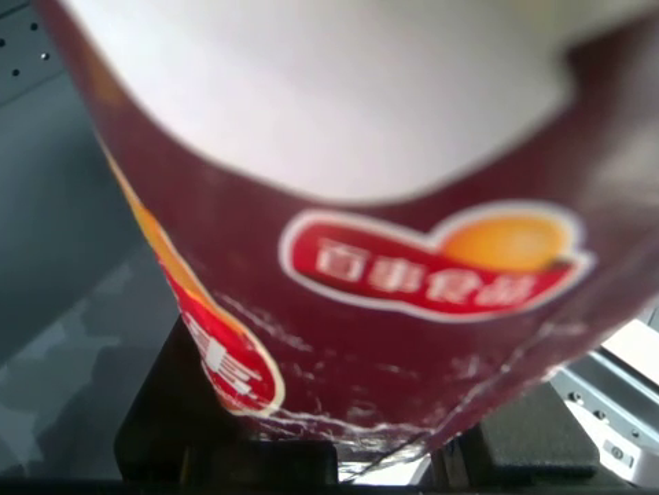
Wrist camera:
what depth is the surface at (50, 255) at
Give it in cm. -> ~24.9 cm
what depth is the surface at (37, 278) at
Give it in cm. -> ~24.1 cm
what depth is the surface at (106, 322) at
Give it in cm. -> ~23.9 cm
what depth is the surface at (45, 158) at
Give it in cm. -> ~27.8 cm
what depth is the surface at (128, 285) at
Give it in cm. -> ~25.2 cm
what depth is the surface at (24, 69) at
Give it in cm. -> ~28.7 cm
